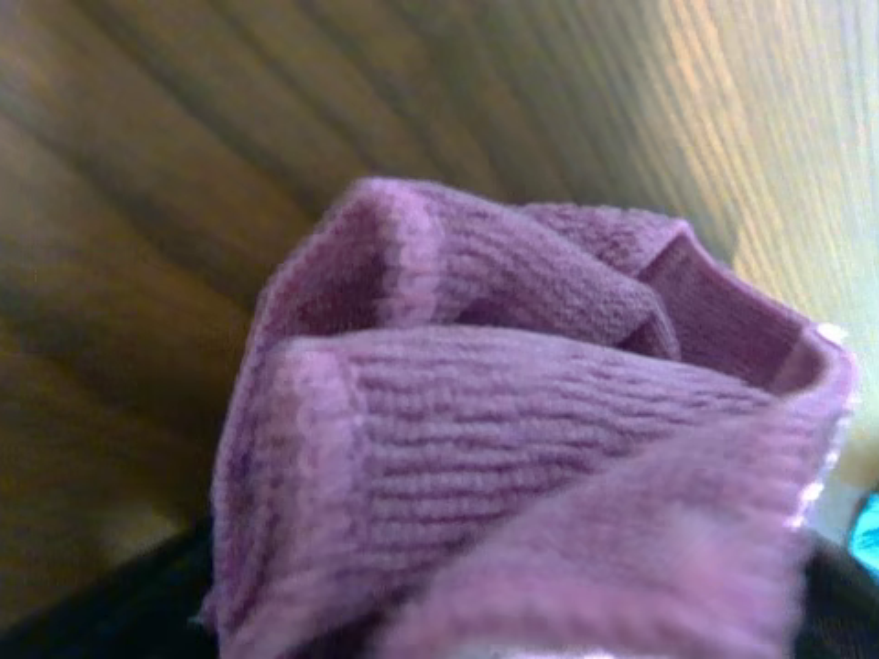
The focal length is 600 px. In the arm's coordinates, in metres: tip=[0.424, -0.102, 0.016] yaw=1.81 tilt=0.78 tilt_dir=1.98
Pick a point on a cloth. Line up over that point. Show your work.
Cloth: at (539, 412)
Where the gripper would land: (388, 471)
Error right in the image: about 0.000 m
Error up in the image: about 0.027 m
Image right, in the arm's axes = (cos(yaw), sin(yaw)) = (cos(1.81), sin(1.81)) = (-0.237, 0.972)
Image up, in the arm's axes = (-sin(yaw), cos(yaw)) = (-0.972, -0.237)
Move = error right * image right + error up * image up = 0.000 * (-0.237, 0.972) + 0.027 * (-0.972, -0.237) = (-0.026, -0.006) m
New position = tip + move = (0.424, -0.102) + (-0.026, -0.006) = (0.398, -0.108) m
Length of the move = sqrt((-0.026)^2 + (-0.006)^2) = 0.027 m
Lined up already (within 0.02 m)? 0.027 >= 0.02, so no
